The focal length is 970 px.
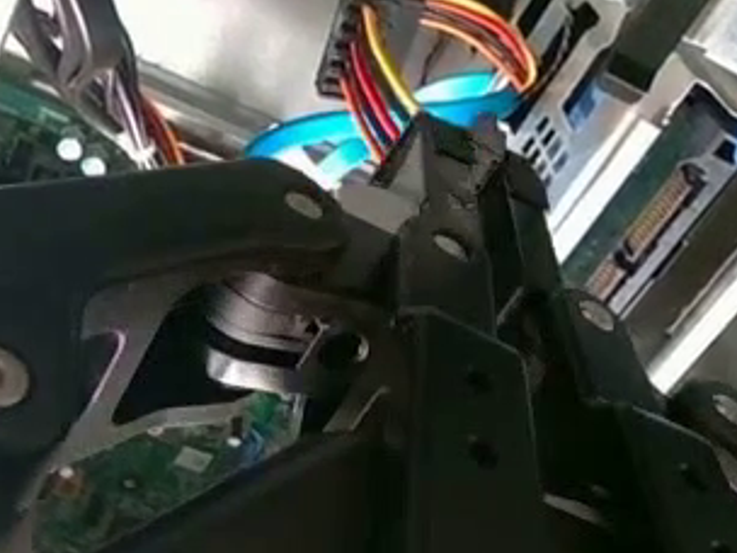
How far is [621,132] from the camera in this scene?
7.68 inches

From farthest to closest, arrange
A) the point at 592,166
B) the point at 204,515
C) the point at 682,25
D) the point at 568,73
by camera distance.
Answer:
1. the point at 568,73
2. the point at 592,166
3. the point at 682,25
4. the point at 204,515

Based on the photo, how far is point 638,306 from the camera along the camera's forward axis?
0.680ft

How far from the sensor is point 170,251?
95 mm

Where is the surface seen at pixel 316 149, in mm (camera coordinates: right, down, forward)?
(-12, -29, 218)

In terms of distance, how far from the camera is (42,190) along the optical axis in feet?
0.304

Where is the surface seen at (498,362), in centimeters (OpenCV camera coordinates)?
(1.3, 0.8, 9.6)

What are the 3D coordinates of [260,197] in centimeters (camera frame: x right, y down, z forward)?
(-1.2, -0.9, 11.0)

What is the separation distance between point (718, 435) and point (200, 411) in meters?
0.061

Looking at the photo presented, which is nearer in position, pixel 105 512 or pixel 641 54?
pixel 641 54

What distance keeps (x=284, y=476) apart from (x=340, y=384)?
0.030 m

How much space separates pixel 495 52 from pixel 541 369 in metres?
0.124

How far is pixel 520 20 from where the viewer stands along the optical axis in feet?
0.892

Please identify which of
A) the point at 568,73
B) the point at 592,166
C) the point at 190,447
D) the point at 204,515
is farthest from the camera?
the point at 190,447

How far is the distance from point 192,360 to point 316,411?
1.5 cm

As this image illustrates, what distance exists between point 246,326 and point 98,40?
11.4 cm

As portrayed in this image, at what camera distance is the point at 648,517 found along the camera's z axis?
0.284ft

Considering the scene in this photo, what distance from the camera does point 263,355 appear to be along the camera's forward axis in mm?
109

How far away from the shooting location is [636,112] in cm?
19.3

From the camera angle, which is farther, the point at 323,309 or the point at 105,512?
the point at 105,512

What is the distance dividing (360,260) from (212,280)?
2.3 cm

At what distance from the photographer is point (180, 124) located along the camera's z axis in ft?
1.094

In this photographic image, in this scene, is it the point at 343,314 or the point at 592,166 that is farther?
the point at 592,166
